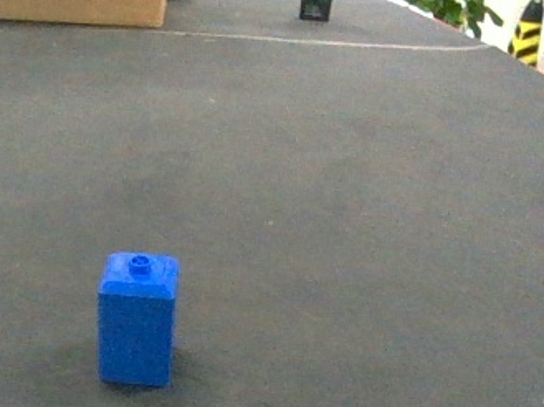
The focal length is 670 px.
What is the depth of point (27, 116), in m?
0.892
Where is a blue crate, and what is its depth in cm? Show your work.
Location: (141, 283)
Endpoints: (131, 385), (140, 253)
Apparent size = √((140 − 131)² + (385 − 253)²) = 132 px
Physical size ≈ 8.4 cm
Distance = focal length × physical size / apparent size = 670 × 8.4 / 132 = 42.6 cm
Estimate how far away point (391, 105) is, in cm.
102.4
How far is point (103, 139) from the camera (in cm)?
82.6
